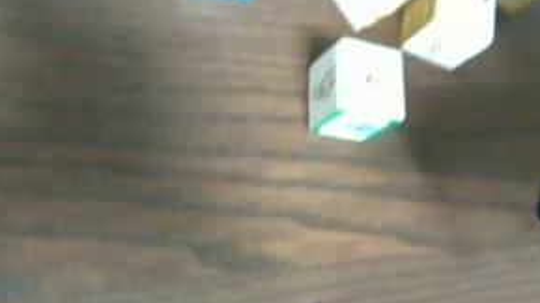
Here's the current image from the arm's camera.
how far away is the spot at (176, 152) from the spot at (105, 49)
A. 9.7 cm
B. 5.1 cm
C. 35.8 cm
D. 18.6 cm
B
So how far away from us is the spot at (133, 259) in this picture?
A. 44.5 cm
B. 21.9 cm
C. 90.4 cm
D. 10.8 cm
B
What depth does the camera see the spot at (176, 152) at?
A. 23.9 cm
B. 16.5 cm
A
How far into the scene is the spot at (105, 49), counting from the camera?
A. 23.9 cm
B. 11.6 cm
A
